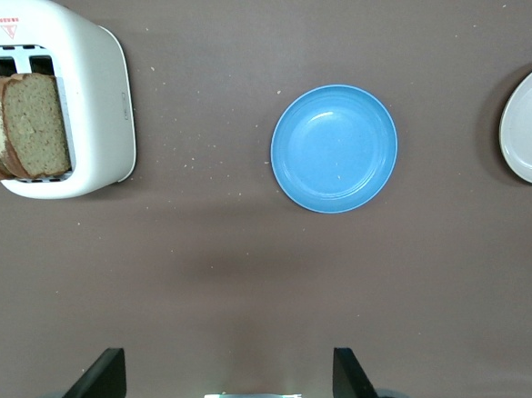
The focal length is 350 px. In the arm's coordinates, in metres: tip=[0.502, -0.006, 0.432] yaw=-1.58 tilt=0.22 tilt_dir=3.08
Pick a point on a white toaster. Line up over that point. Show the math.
White toaster: pixel (95, 100)
Spot straight below the gripper: (249, 177)
Offset right in the picture ~ -0.179 m
Offset up in the picture ~ 0.123 m
Picture right, in the arm's axes = (cos(yaw), sin(yaw)) = (cos(-1.58), sin(-1.58)) = (-0.009, -1.000)
Picture up, in the arm's axes = (-sin(yaw), cos(yaw)) = (1.000, -0.009)
Move = offset right * picture right + offset up * picture up = -0.179 * (-0.009, -1.000) + 0.123 * (1.000, -0.009) = (0.125, 0.178) m
Goal = tip + move = (0.502, -0.006) + (0.125, 0.178) = (0.627, 0.172) m
Distance to move = sqrt(0.125**2 + 0.178**2) = 0.218 m
Lined up before moving (within 0.02 m)? 0.218 >= 0.02, so no
